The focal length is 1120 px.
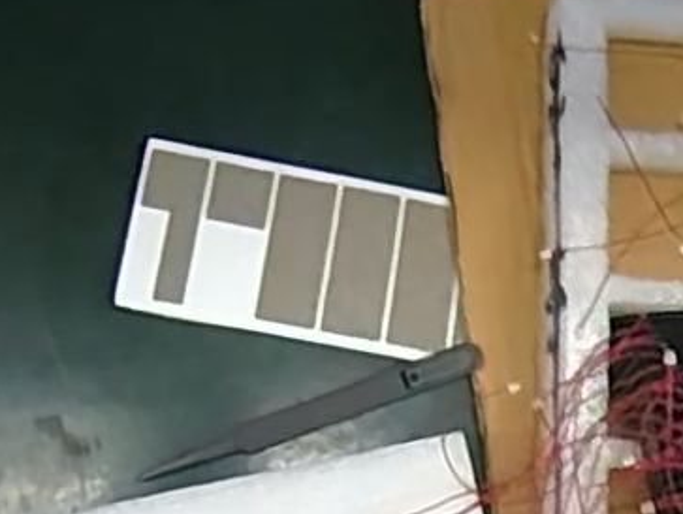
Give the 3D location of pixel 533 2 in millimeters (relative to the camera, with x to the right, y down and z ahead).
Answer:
(68, -90, 396)

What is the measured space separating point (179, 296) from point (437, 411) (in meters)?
0.091

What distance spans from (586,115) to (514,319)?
0.230ft

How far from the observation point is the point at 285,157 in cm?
37.7

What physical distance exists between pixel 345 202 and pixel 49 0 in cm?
12.7

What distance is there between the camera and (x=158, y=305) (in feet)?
1.180

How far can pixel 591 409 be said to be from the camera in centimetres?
33.9

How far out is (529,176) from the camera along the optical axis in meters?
0.384

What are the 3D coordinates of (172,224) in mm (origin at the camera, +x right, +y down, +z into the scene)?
(-56, -11, 367)

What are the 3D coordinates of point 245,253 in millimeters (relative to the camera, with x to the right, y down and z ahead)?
(-32, -1, 369)

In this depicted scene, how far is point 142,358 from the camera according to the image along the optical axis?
366 millimetres

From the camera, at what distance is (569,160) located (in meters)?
0.359

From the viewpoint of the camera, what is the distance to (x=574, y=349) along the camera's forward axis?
13.50 inches

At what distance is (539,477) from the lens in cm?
35.8

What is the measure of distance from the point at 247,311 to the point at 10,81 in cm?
11.6

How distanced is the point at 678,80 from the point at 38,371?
23.2cm

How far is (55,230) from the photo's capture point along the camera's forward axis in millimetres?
373

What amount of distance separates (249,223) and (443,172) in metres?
0.068
